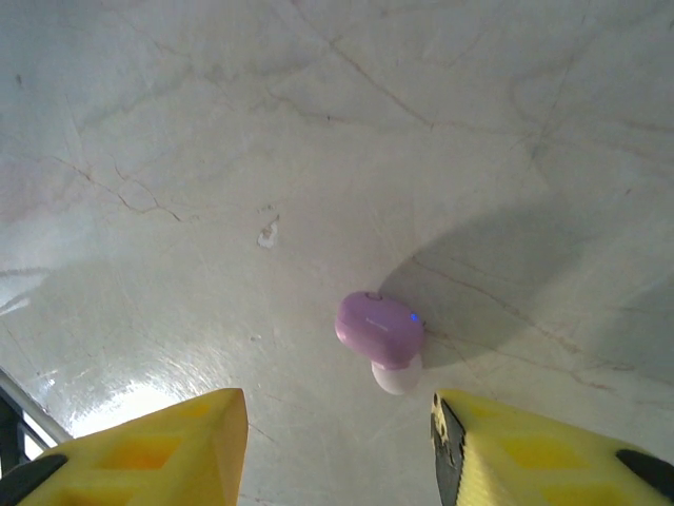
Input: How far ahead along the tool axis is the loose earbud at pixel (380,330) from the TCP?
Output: 0.013m.
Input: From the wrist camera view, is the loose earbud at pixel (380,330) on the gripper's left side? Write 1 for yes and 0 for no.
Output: 0
